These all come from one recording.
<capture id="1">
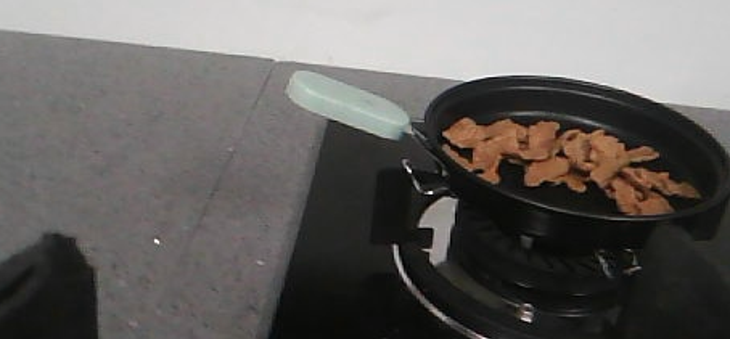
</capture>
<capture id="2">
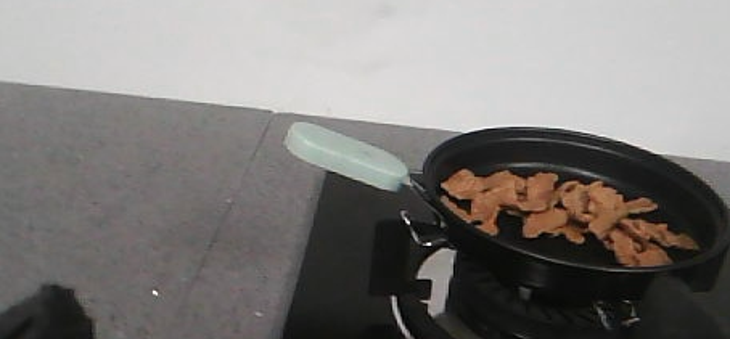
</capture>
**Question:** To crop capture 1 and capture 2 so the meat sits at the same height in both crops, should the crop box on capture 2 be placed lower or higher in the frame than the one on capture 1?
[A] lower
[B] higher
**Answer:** A

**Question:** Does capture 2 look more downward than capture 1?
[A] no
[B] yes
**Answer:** A

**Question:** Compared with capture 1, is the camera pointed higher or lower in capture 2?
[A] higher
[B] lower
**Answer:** A

